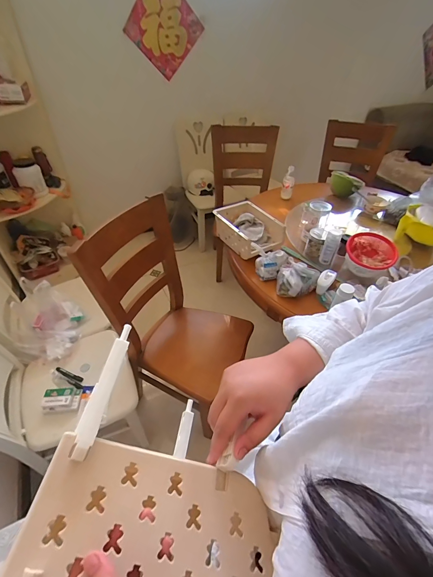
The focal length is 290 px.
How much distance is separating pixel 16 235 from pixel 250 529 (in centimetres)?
239.4

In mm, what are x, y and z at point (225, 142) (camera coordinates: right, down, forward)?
(64, -1034, 2027)

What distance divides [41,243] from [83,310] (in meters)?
1.014

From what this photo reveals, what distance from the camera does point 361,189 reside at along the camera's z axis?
152.3 cm

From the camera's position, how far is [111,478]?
279 mm

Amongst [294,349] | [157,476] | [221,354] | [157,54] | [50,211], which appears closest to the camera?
[157,476]

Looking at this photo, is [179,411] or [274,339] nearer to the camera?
[179,411]

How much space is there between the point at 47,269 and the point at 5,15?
1.412m

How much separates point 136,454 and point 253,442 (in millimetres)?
130

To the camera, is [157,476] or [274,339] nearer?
[157,476]

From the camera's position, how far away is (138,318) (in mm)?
1889

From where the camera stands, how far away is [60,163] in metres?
2.174

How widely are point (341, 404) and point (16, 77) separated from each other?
92.79 inches

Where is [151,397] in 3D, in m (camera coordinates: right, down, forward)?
(-0.331, 0.552, 1.456)

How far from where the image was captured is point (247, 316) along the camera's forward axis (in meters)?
2.075

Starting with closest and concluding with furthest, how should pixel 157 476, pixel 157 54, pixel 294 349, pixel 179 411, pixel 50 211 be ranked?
pixel 157 476 → pixel 294 349 → pixel 179 411 → pixel 157 54 → pixel 50 211

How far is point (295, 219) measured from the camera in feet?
4.368

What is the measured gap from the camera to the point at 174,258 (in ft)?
4.128

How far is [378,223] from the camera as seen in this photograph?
130.8cm

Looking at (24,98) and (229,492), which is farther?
(24,98)

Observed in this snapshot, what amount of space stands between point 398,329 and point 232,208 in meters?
1.075

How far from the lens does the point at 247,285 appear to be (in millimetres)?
1097

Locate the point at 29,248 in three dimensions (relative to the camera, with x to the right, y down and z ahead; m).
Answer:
(-1.286, -0.276, 1.970)
